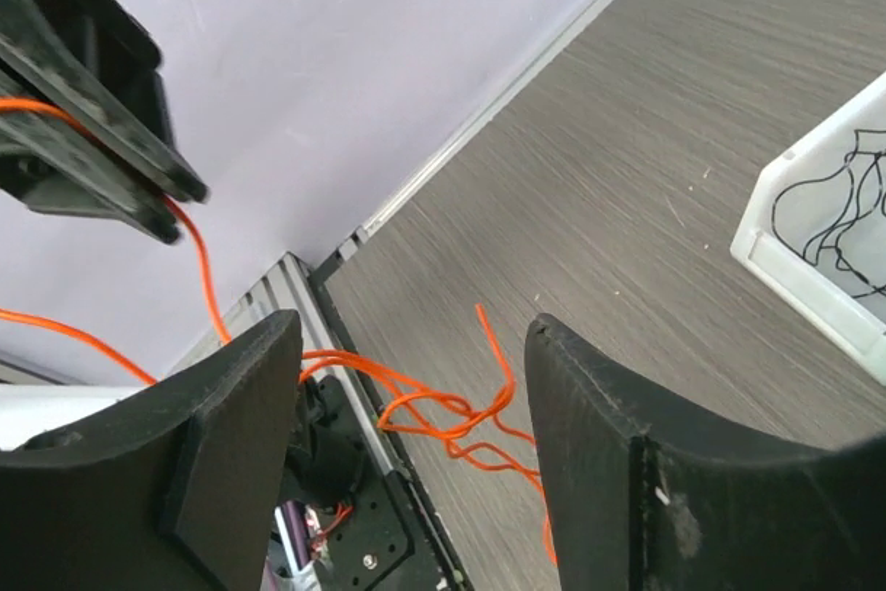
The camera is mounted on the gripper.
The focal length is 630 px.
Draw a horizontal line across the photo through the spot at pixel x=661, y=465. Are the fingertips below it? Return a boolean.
False
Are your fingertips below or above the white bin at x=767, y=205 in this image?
Below
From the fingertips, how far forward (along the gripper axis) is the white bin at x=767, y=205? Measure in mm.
184 mm
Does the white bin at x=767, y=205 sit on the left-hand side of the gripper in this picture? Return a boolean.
False
